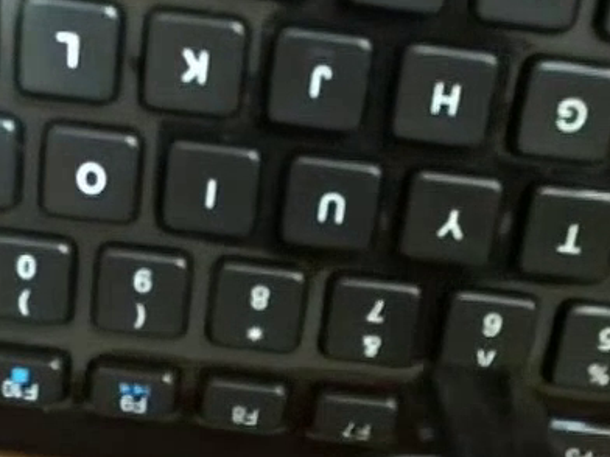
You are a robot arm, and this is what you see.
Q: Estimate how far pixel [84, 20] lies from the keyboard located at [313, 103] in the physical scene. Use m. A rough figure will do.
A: Somewhere around 0.04 meters.
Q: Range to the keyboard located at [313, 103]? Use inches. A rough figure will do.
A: 7 inches, roughly.
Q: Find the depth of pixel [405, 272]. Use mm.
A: That's 196 millimeters.
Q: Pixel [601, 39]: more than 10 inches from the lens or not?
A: no
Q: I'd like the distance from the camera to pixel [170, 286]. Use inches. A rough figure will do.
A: 8 inches.
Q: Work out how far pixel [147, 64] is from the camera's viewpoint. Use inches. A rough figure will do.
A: Close to 7 inches.
